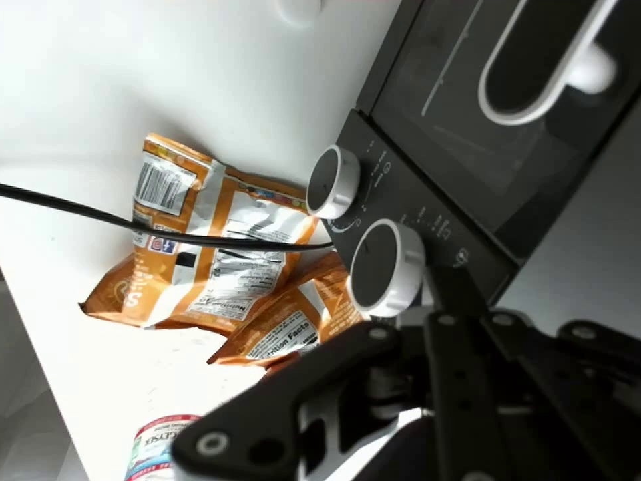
camera to the table near <63, 87> distance pls
(Unit: inches) Roughly is fine. Say it as you would aloud.
Thirteen inches
whether the spot at pixel <536, 450> is farther from the viewer than the spot at pixel <181, 56>
Nope
Compute the norm of the vector from the spot at pixel <517, 457> to the table near <63, 87>. (Unit: inches) Roughly is fine. Say it as you would aloud.
Fourteen inches
Distance from camera: which is greater, the spot at pixel <515, 348> or the spot at pixel <268, 312>?
The spot at pixel <268, 312>
checking depth order, the spot at pixel <517, 457> or the spot at pixel <151, 269> nearer the camera?
The spot at pixel <517, 457>
How far from the camera would you say the spot at pixel <268, 46> is in inches? Roughly is fine. Say it as you would aloud.
Thirteen inches
What's the straight distance from the spot at pixel <268, 312> over to the spot at pixel <536, 450> in inches? Roughly is fine. Say it as you would aloud.
Eleven inches
